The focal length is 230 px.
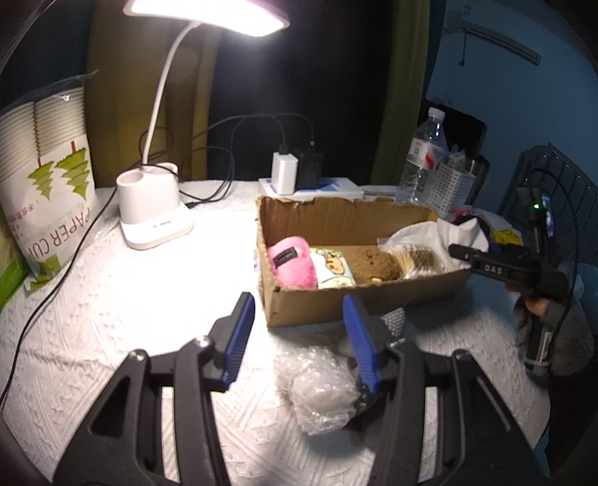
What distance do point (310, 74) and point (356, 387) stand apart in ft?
2.832

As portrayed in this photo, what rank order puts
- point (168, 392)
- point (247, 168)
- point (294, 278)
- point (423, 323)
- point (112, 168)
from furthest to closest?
point (247, 168) > point (112, 168) > point (423, 323) > point (294, 278) > point (168, 392)

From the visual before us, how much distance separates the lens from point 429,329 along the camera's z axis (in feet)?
0.701

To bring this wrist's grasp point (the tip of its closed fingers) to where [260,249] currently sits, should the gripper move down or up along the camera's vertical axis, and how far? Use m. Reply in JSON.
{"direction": "up", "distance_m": 0.029}

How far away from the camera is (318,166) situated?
14.22 inches

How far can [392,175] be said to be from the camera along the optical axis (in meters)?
1.030

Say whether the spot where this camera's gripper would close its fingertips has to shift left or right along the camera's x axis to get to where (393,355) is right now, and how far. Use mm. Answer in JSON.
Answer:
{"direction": "right", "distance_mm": 35}

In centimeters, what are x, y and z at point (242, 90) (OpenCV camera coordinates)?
(-17.2, -47.8, 59.5)

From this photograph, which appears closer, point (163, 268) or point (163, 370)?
point (163, 370)

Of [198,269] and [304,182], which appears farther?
[304,182]

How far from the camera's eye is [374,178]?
3.350 feet

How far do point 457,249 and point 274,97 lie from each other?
700 mm

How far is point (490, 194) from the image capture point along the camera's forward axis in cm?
149.7

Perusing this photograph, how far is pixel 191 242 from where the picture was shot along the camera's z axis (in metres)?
0.269

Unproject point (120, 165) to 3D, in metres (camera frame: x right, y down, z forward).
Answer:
(-0.345, -0.148, 0.331)

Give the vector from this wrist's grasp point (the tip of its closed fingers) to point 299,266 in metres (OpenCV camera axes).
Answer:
(0.003, -0.013, 0.074)

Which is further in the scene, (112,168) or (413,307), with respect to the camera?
(112,168)

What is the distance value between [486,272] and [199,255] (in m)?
0.325

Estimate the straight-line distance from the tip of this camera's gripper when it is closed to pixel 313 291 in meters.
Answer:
0.029

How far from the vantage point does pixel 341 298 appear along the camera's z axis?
173 millimetres

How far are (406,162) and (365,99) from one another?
1.960 ft

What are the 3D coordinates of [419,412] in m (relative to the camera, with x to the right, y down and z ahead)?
(0.034, 0.047, 0.043)

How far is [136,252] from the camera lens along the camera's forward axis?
23.1 centimetres

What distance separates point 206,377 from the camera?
0.063 metres

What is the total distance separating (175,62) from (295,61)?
0.460 m

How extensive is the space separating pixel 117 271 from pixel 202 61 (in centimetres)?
40.8

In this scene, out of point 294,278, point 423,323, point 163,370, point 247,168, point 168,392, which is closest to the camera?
point 163,370
